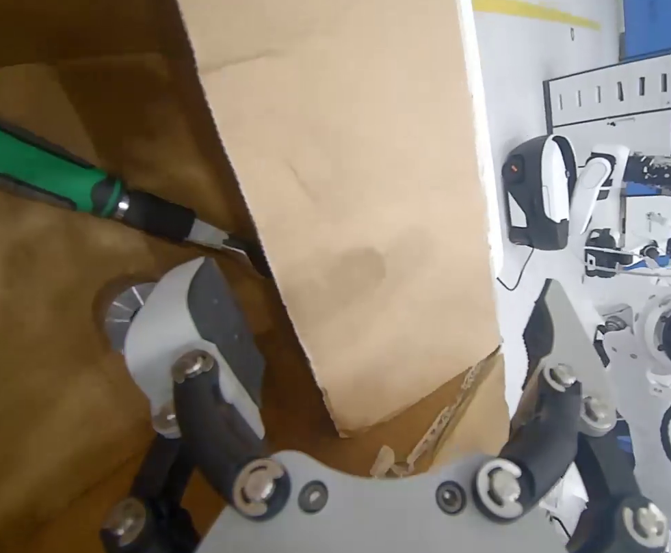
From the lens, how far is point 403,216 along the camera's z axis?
0.480 ft

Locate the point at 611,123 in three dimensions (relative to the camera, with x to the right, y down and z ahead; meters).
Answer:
(1.928, -1.083, 1.965)

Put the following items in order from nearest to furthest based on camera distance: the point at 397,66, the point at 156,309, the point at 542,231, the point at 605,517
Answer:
the point at 605,517, the point at 156,309, the point at 397,66, the point at 542,231

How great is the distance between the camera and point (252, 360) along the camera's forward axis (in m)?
0.108

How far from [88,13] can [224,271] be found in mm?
146

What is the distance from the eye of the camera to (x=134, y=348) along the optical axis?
0.087 metres

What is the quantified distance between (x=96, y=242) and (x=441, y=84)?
0.192m

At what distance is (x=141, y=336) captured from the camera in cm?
8.7

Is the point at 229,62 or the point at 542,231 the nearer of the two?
the point at 229,62

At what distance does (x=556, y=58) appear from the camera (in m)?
2.333

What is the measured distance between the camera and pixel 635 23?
12.170 feet

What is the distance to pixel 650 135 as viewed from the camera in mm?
1822

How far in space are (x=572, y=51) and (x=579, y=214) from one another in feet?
6.566

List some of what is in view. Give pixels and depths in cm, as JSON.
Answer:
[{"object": "screwdriver", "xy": [40, 171], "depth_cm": 16.0}]

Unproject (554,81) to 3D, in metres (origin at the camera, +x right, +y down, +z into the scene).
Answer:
(1.619, -1.465, 2.153)

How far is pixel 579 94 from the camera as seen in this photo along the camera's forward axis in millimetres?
2061

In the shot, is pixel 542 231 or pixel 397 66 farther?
pixel 542 231

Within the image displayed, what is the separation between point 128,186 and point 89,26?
2.96 inches
